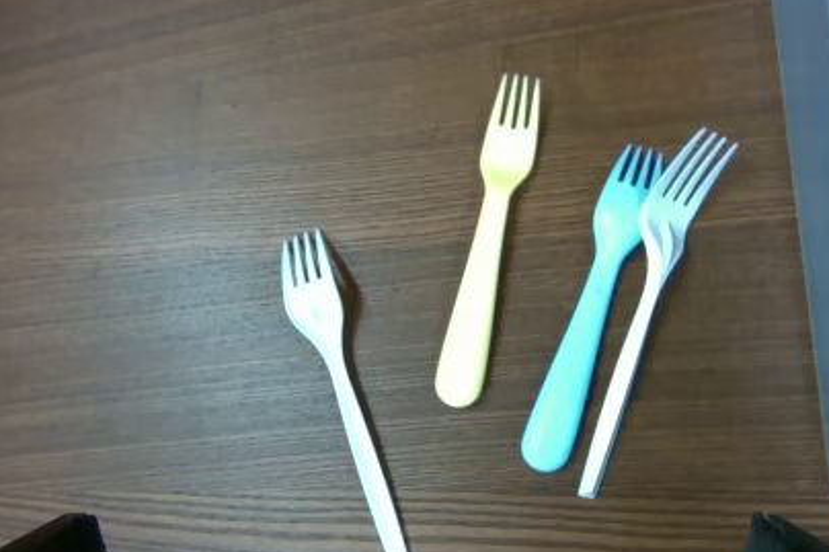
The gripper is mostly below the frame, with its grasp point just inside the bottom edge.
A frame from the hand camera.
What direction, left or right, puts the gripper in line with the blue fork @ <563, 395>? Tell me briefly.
From what I can see, right.
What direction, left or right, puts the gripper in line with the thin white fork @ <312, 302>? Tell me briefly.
From what I can see, left.
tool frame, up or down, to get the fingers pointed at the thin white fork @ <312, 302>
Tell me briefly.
Go down.
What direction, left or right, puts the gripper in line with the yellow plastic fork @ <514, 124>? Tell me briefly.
From what I can see, right.
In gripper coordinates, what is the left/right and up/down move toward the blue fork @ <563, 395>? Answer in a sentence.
The gripper should go 63 millimeters to the right and 96 millimeters down.
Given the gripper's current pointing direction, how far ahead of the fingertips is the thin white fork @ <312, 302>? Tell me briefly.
220 millimeters from the fingertips.
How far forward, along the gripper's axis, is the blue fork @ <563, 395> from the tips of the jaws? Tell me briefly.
185 millimeters in the pointing direction.
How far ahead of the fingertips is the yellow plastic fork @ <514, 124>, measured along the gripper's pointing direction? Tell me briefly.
The yellow plastic fork @ <514, 124>: 263 millimeters.
